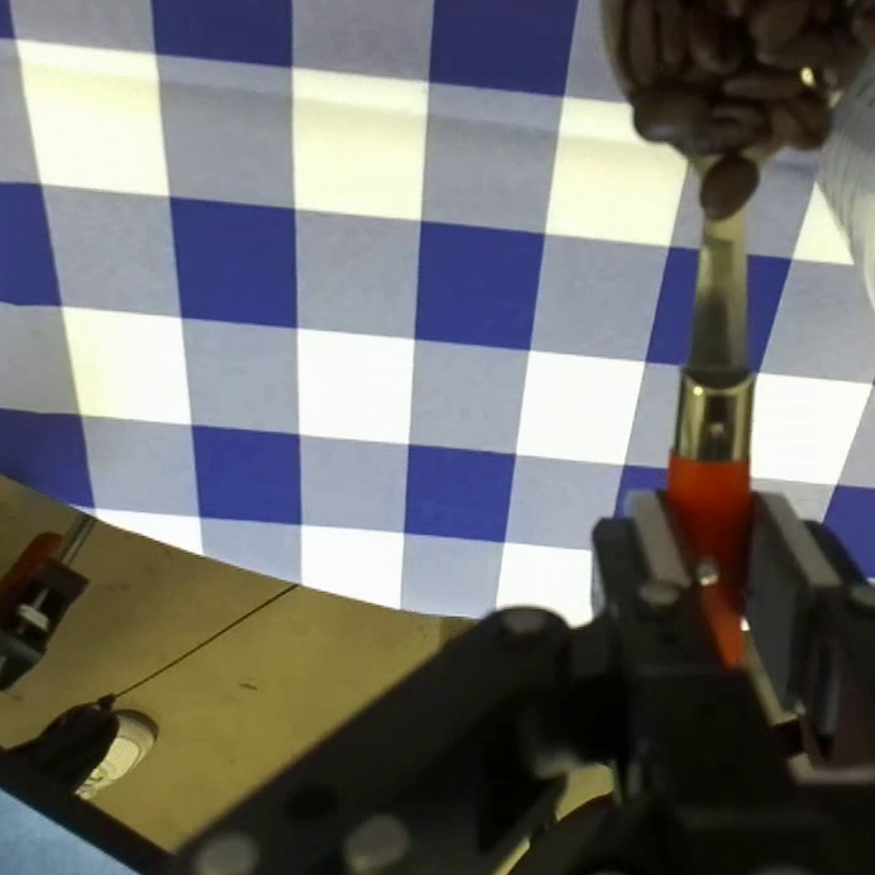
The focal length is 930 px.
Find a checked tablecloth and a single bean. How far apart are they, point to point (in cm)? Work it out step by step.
Checked tablecloth: pixel (105, 185), depth: about 29.5 cm
Single bean: pixel (730, 189), depth: about 14.8 cm
Offset across the image: about 17.2 cm
Depth offset = 29.5 - 14.8 = 14.7 cm
Total distance = sqrt(offset across the image^2 + depth offset^2) = sqrt(17.2^2 + 14.7^2) = 22.6 cm
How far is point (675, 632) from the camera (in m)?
0.120
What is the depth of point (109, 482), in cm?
36.0
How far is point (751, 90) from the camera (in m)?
0.143
